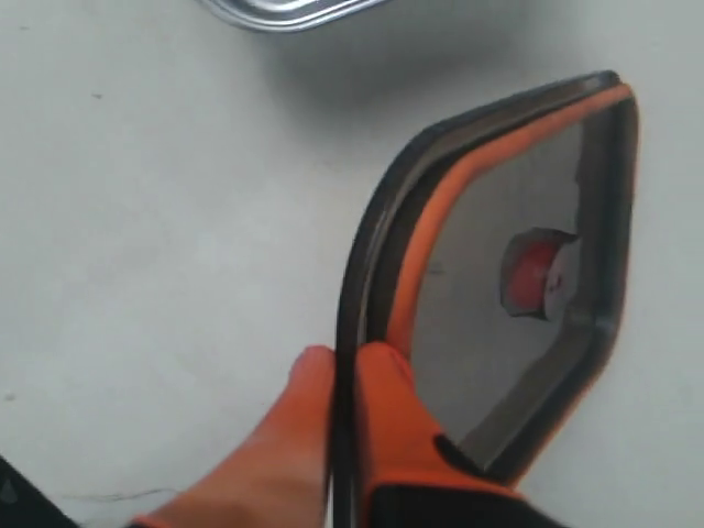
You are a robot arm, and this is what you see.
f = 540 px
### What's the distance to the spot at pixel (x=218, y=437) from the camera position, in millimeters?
301 mm or so.

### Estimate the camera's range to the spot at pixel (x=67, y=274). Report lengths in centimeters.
It's about 26.9 cm away.

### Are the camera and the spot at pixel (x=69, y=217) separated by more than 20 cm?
yep

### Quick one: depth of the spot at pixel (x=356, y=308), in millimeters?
Maybe 110 mm.

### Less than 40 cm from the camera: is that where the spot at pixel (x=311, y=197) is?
yep

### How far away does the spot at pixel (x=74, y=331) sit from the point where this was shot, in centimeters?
I'd estimate 27.7 cm.

